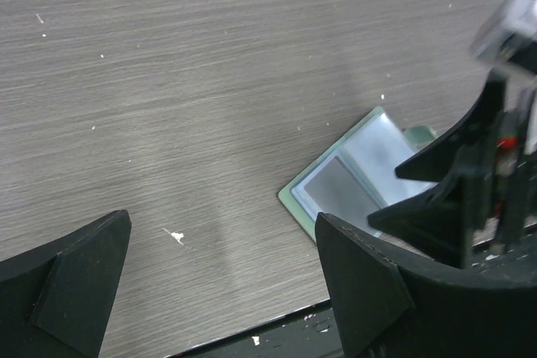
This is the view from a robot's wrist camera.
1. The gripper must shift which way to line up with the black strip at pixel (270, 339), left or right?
right
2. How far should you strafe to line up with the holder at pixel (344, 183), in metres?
right: 0.121 m
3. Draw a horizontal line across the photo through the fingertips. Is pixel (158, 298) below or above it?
below
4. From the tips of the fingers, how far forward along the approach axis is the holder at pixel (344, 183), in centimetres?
approximately 12.3 cm
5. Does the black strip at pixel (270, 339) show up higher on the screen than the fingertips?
no
